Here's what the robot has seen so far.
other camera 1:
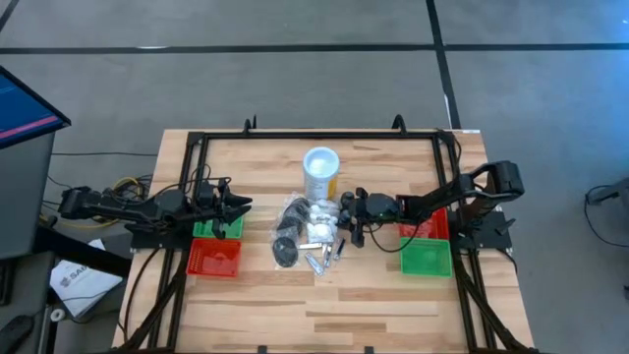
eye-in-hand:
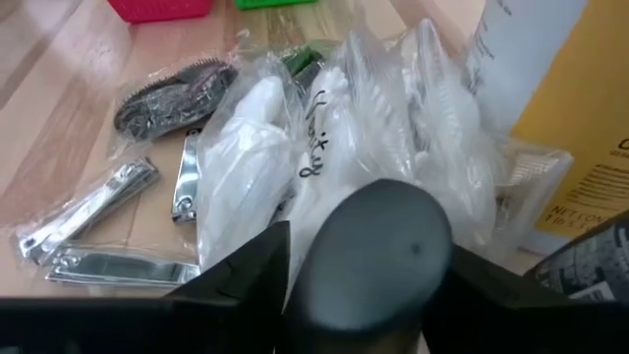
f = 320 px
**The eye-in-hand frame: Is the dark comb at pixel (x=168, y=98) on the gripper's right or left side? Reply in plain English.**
Left, I think.

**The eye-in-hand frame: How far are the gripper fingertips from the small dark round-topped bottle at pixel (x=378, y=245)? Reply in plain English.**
The small dark round-topped bottle at pixel (x=378, y=245) is 3.8 cm away.

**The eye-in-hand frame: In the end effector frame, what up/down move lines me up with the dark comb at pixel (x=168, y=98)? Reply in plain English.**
2.7 cm up in the wrist view.

